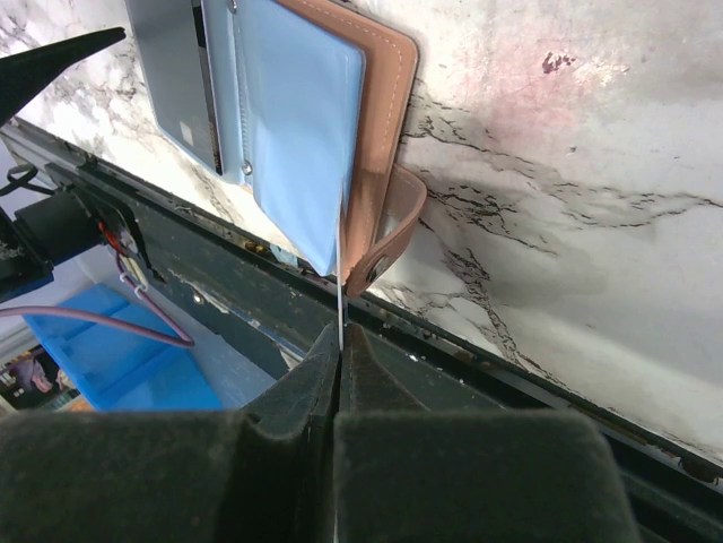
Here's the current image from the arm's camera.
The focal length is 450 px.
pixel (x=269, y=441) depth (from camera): 41 mm.
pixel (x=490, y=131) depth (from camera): 122 mm.
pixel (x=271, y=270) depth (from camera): 280 mm.
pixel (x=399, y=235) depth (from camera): 133 mm.
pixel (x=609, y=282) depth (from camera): 123 mm.
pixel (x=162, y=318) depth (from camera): 512 mm.
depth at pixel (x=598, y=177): 109 mm.
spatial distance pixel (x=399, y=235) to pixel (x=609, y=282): 60 mm.
